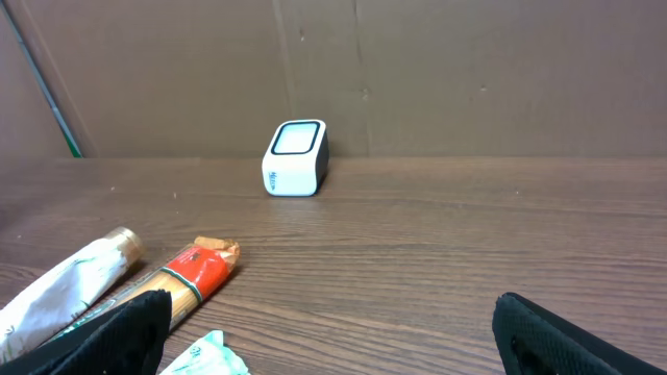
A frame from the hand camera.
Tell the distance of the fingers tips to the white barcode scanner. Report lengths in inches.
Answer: 17.1 inches
